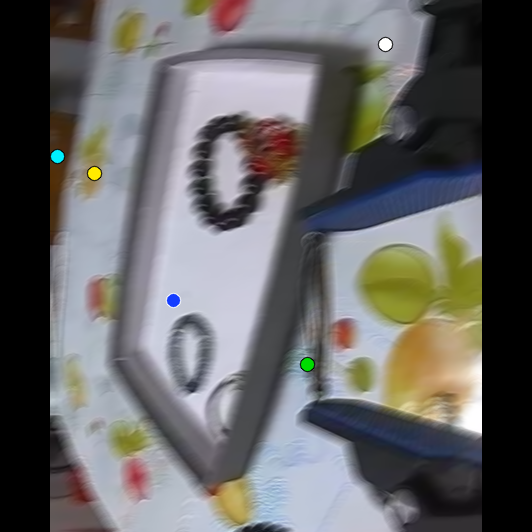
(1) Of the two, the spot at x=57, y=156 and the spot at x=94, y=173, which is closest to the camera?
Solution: the spot at x=94, y=173
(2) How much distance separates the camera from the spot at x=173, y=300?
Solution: 16.0 inches
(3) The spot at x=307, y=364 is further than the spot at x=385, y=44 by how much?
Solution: 1.8 inches
